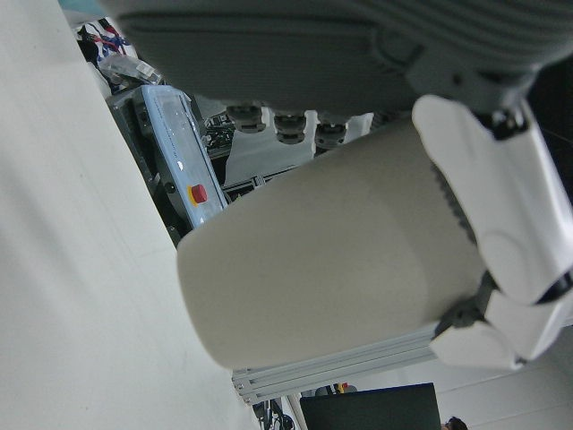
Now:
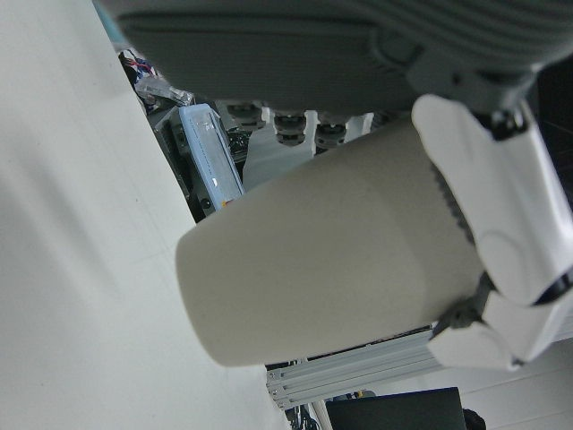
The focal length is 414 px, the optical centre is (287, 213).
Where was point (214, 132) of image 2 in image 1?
[184, 115]
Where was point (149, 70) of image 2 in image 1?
[116, 48]
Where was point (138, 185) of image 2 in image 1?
[84, 161]
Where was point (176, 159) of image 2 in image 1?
[139, 140]
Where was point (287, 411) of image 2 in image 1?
[256, 406]
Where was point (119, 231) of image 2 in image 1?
[55, 207]
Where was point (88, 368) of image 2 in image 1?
[0, 354]
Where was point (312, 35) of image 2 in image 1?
on the gripper
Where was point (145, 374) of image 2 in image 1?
[78, 364]
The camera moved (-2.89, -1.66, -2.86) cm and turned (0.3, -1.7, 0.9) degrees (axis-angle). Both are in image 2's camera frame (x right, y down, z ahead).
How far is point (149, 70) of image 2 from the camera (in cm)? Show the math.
In image 1: (116, 48)
Lens distortion: small
Without the rotation = (116, 48) rotated by (-0.3, 1.7, -0.9) degrees = (128, 55)
Shift in x = 128 - 149 = -21 px
Pixels from centre = 128 - 287 = -159 px
Depth = (focal length * move right - pixels from centre * move ahead) / shift = (414 * (-2.89) - (-159) * (-2.86)) / (-21) = (-1196.46 - 454.74) / (-21) = -1651.2 / (-21) = 78.6 cm
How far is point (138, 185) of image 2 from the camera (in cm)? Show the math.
In image 1: (84, 161)
Lens distortion: small
Without the rotation = (84, 161) rotated by (-0.3, 1.7, -0.9) degrees = (98, 167)
Shift in x = 98 - 138 = -40 px
Pixels from centre = 98 - 287 = -189 px
Depth = (focal length * move right - pixels from centre * move ahead) / shift = (414 * (-2.89) - (-189) * (-2.86)) / (-40) = (-1196.46 - 540.54) / (-40) = -1737 / (-40) = 43.4 cm
